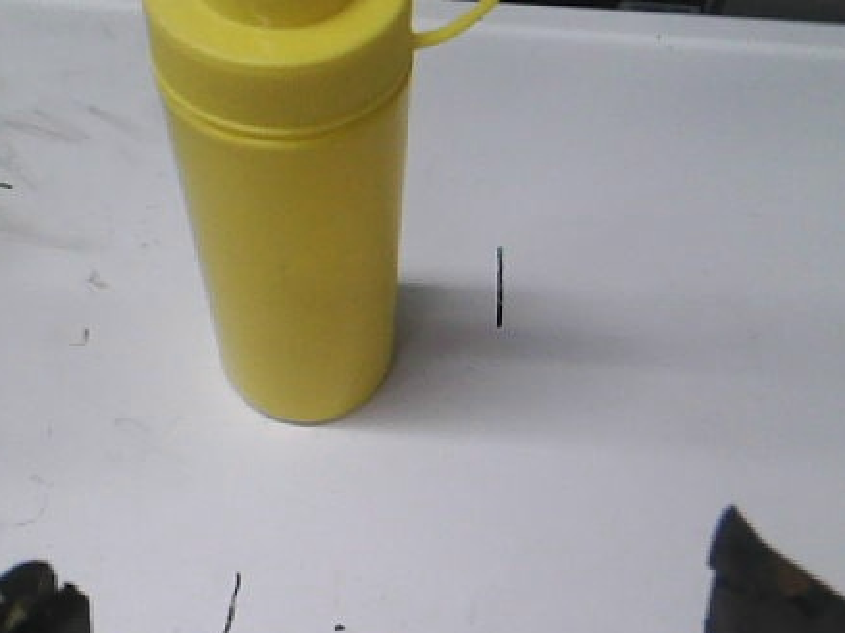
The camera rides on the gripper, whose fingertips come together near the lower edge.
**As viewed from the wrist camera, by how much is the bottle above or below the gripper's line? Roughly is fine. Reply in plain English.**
Just 6 cm up.

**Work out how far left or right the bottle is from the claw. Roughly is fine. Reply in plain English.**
Probably 2 cm left.

